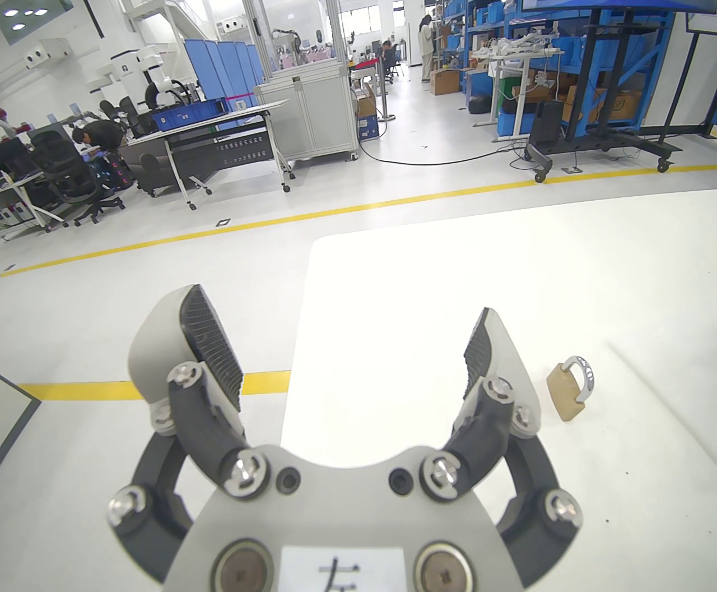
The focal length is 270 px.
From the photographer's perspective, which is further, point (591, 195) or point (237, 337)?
point (591, 195)

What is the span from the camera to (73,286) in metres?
2.076

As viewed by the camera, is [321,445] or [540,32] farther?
[540,32]

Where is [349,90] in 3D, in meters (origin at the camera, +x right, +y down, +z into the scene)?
(0.005, -2.069, 2.634)

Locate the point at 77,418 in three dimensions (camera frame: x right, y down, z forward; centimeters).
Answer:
(-126.1, 56.8, 115.1)

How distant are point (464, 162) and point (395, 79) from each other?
6047mm

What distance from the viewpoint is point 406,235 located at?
1.596 feet

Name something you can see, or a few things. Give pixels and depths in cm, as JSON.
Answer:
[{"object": "lock", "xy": [568, 392], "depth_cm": 23.2}]

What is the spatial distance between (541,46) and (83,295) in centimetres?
436.2

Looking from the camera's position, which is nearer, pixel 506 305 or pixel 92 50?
pixel 506 305

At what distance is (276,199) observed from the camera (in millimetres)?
2541

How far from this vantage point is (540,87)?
239.5cm

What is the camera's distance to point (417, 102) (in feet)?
15.643

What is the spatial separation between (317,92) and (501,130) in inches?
77.62

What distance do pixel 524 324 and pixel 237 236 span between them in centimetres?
219.6

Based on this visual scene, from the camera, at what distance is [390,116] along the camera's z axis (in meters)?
4.179

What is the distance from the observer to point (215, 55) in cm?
589.0

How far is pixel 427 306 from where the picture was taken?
0.366 meters
